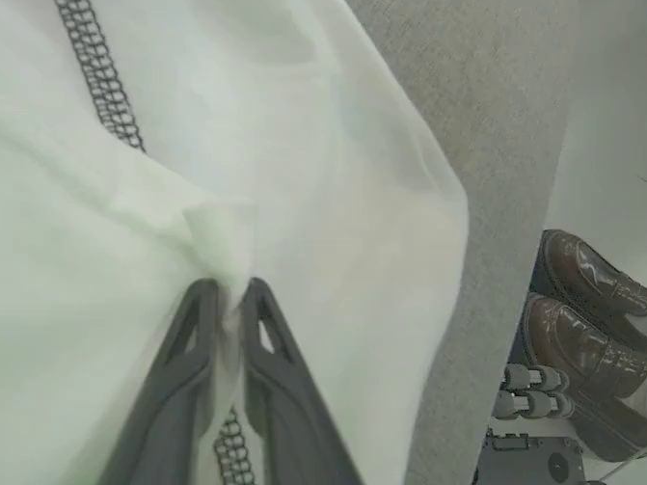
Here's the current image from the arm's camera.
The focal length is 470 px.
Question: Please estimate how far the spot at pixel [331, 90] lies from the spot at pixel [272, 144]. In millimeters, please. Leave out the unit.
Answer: 28

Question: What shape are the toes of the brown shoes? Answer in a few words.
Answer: Rounded

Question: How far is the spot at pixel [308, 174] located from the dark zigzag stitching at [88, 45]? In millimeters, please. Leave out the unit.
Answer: 70

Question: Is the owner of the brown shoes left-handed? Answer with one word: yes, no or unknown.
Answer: unknown

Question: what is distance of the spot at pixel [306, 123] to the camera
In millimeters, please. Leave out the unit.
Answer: 149

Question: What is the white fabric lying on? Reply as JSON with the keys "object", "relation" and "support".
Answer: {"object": "white fabric", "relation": "on", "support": "grey surface"}

